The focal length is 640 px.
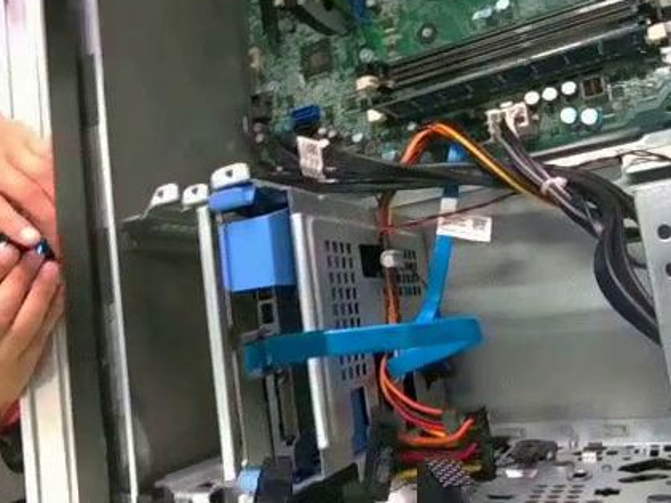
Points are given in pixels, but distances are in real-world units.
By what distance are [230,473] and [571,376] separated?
0.190 meters

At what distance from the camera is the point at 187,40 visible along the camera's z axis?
35.7 cm

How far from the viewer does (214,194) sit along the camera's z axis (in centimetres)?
24.0

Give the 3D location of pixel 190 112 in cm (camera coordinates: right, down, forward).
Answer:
(-8.0, -7.7, 34.9)

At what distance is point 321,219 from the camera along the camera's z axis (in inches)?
10.34

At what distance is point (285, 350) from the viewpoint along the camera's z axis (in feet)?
0.619

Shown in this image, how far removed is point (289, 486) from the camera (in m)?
0.136

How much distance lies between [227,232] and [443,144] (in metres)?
0.140

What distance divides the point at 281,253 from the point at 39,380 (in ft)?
1.274

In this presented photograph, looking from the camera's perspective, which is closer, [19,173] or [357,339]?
[357,339]

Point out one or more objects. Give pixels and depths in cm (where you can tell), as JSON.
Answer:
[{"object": "disk", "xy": [261, 259], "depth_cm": 23.7}, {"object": "blue cable", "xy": [425, 315]}]

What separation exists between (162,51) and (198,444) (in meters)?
0.203

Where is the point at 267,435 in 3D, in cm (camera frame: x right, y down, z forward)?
(-2.6, 6.9, 23.7)

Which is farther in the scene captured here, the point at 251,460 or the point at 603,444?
the point at 603,444

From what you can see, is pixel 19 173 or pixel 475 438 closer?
pixel 475 438

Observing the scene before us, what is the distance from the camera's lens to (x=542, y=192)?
0.274 meters

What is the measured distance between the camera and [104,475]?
24.8cm

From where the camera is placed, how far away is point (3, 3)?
1.923 feet
